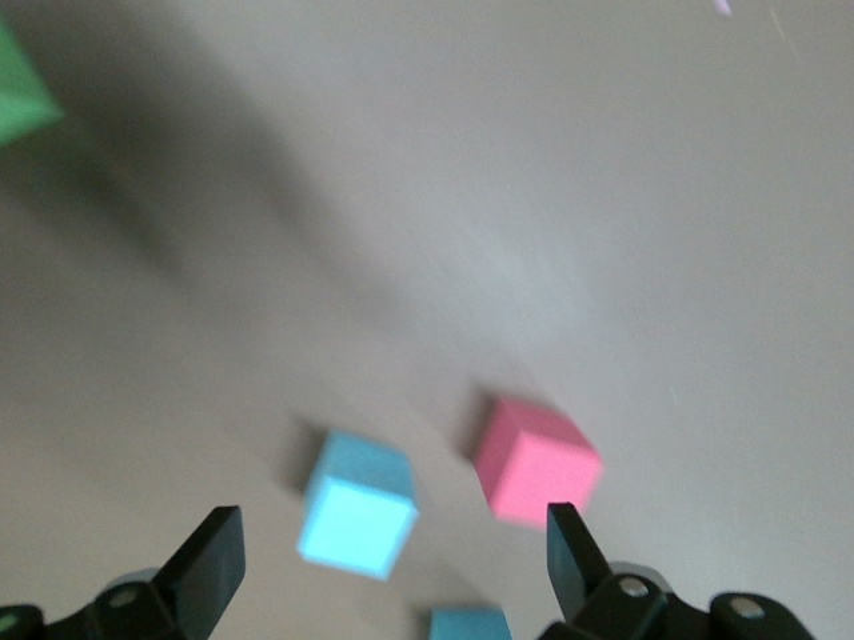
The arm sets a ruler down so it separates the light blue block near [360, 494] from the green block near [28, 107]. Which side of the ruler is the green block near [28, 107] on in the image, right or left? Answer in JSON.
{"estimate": "left"}

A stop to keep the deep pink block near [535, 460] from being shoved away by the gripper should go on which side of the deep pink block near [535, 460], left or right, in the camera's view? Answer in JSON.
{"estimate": "right"}

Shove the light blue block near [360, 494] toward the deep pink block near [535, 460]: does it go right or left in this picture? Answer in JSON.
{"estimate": "right"}

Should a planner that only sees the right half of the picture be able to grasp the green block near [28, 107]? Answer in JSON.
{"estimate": "no"}

